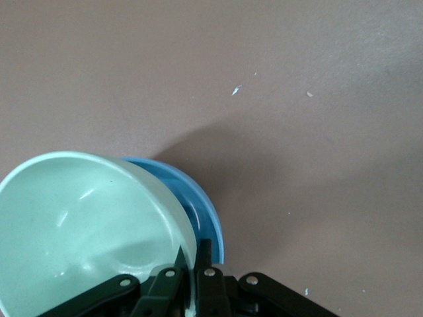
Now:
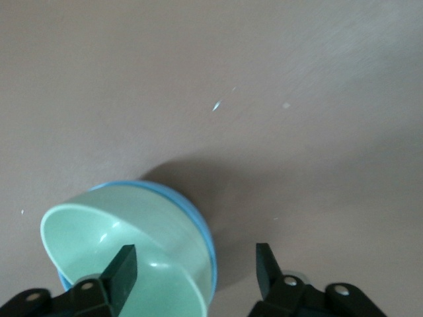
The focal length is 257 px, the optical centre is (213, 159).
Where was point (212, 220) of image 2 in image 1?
[222, 210]
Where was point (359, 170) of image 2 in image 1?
[381, 166]
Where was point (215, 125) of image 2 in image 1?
[233, 110]
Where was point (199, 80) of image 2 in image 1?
[220, 62]
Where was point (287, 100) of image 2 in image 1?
[311, 88]
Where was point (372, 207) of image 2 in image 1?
[392, 206]
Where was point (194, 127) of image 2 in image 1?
[211, 111]
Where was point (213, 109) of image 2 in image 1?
[233, 93]
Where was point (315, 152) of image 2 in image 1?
[336, 145]
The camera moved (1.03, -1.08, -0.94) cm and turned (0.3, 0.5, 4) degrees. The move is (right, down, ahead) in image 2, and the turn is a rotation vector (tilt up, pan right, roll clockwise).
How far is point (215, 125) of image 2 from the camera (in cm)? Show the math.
Same point in image 1: (233, 110)
Lens distortion: small
With the camera's turn undone = (233, 110) rotated by (-0.3, -0.5, -4) degrees = (227, 110)
Parallax in y = 110 - 125 = -15 px
Pixels from centre = 110 - 159 = -49 px
Depth = (focal length × move down - pixels from centre × move ahead) / parallax = (257 × (-1.08) - (-49) × (-0.94)) / (-15) = (-277.56 - 46.06) / (-15) = -323.62 / (-15) = 21.6 cm
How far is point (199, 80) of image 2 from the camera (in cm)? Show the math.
Same point in image 1: (220, 62)
Lens distortion: small
With the camera's turn undone = (220, 62) rotated by (-0.3, -0.5, -4) degrees = (211, 63)
Parallax in y = 63 - 80 = -17 px
Pixels from centre = 63 - 159 = -96 px
Depth = (focal length × move down - pixels from centre × move ahead) / parallax = (257 × (-1.08) - (-96) × (-0.94)) / (-17) = (-277.56 - 90.24) / (-17) = -367.8 / (-17) = 21.6 cm
